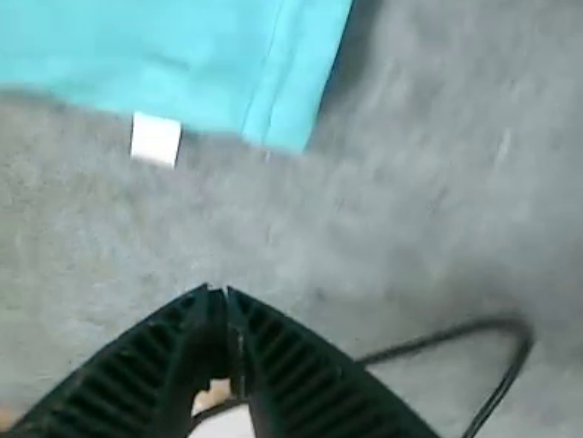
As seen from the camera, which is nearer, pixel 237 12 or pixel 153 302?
pixel 237 12

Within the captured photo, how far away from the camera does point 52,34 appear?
194 millimetres

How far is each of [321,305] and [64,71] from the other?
0.115 metres

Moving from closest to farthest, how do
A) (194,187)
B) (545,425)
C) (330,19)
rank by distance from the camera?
(330,19), (194,187), (545,425)

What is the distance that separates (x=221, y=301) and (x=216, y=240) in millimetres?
99

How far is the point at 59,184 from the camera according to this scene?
0.220 m

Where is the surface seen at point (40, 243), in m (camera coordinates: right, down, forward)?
(-0.088, 0.009, 0.233)

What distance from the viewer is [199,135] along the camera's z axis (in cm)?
20.8

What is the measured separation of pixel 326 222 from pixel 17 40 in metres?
0.109

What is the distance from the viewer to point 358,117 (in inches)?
7.94

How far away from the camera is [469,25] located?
0.186m

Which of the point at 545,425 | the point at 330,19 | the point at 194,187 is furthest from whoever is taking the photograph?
the point at 545,425

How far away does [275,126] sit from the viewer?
0.661 feet

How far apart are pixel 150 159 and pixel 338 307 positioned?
83 mm

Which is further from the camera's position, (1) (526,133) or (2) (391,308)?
(2) (391,308)

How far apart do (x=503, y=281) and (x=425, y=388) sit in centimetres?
5.4

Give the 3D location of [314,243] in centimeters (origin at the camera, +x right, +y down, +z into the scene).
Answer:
(0.8, 0.8, 22.5)

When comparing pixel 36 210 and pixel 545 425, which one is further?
pixel 545 425

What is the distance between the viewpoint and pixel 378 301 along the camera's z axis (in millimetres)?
236

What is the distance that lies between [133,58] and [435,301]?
12.8cm

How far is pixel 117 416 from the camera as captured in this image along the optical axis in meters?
0.096

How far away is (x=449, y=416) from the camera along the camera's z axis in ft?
0.862

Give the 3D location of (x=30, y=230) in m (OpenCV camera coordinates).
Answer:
(-0.090, 0.004, 0.230)
